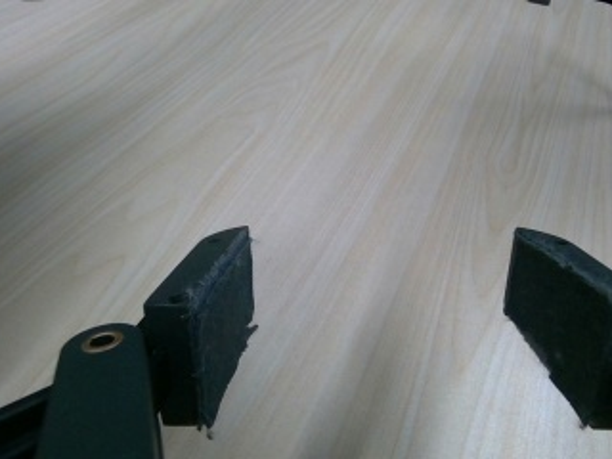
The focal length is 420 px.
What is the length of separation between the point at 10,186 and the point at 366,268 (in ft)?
0.67

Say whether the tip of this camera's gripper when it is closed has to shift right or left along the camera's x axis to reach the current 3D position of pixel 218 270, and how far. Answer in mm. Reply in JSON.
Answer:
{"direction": "left", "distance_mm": 37}

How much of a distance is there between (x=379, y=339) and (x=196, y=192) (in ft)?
0.43

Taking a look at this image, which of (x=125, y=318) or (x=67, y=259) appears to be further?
(x=67, y=259)

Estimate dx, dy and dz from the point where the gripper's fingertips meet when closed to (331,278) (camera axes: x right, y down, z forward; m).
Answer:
(-0.007, 0.016, 0.091)

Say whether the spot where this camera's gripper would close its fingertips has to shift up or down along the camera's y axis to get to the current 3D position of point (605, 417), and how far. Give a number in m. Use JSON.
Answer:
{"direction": "down", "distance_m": 0.026}

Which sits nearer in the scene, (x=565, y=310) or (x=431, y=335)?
(x=565, y=310)

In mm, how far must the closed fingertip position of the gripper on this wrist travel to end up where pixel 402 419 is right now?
85

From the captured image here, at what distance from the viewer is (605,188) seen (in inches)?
9.28

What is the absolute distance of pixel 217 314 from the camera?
0.08 meters

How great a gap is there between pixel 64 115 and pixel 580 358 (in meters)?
0.32

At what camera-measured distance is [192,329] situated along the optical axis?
7.2cm

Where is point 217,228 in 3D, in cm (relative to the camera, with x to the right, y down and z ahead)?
(-4.6, 0.0, 22.4)

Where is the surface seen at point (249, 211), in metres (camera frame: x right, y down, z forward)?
(-0.030, -0.010, 0.231)

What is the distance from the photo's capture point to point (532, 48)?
340mm

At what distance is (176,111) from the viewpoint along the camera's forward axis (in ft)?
0.95

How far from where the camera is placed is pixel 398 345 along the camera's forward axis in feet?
0.59

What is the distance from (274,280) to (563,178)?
0.19m

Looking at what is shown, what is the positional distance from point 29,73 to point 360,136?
0.25 meters

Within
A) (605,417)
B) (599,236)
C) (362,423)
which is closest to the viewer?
(605,417)

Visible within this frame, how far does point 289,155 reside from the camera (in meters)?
0.26

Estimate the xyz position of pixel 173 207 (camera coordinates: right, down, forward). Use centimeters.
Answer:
(-7.2, -1.2, 23.5)

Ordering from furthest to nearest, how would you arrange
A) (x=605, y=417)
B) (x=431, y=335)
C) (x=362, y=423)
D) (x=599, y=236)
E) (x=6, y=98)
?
(x=6, y=98)
(x=599, y=236)
(x=431, y=335)
(x=362, y=423)
(x=605, y=417)

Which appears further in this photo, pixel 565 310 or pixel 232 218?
pixel 232 218

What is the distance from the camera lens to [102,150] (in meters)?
0.27

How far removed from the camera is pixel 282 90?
0.30m

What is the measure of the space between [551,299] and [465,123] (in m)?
0.22
